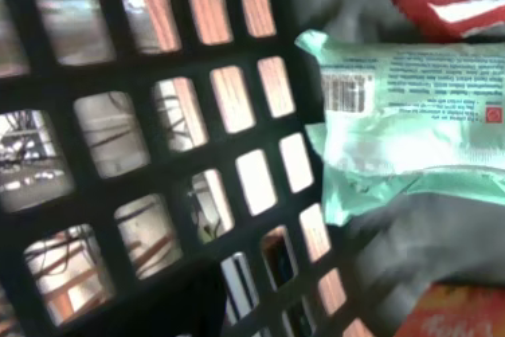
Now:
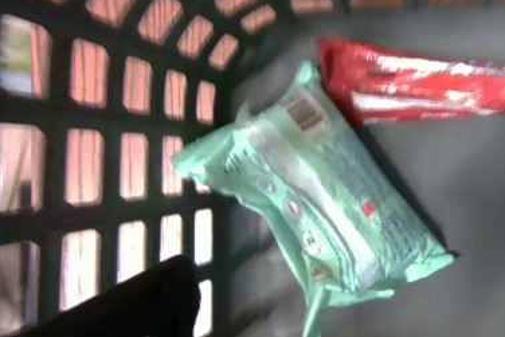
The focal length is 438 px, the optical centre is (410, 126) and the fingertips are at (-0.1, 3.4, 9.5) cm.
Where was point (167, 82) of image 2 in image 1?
[194, 7]
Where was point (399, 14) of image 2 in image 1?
out of view
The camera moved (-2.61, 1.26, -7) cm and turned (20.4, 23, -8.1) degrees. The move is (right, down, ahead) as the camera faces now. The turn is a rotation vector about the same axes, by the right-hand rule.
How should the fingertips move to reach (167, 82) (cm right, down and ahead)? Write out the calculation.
In image 1: (194, 7)
Lens distortion: small
Without the rotation = (194, 7) rotated by (-20.4, -23, 8.1) degrees = (-59, 102)
Shift in x = -59 - 167 = -226 px
Pixels from centre = -59 - 410 = -469 px
Depth = (focal length * move right - pixels from centre * move ahead) / shift = (438 * (-2.61) - (-469) * (-7)) / (-226) = (-1143.18 - 3283) / (-226) = -4426.18 / (-226) = 19.6 cm
Right of the camera = (x - centre x) * depth / focal length = (167 - 410) * 19.6 / 438 = -10.9 cm
Down from the camera = (y - centre y) * depth / focal length = (82 - 126) * 19.6 / 438 = -2.0 cm
From the fingertips = (right, down, depth) - fingertips = (-10.9, -2.0, 19.6) - (-0.1, 3.4, 9.5) = (-10.8, -5.4, 10.1) cm
If I closed now, would that point be between the fingertips? no
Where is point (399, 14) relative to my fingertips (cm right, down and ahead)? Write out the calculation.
In image 1: out of view, so can't triangulate
Depth ≈ 23.5 cm
Right of the camera = (x - centre x) * depth / focal length = (399 - 410) * 23.5 / 438 = -0.6 cm
Down from the camera = (y - centre y) * depth / focal length = (14 - 126) * 23.5 / 438 = -6.0 cm
From the fingertips = (right, down, depth) - fingertips = (-0.6, -6.0, 23.5) - (-0.1, 3.4, 9.5) = (-0.5, -9.4, 14.0) cm
If I closed now, would that point be between the fingertips? no
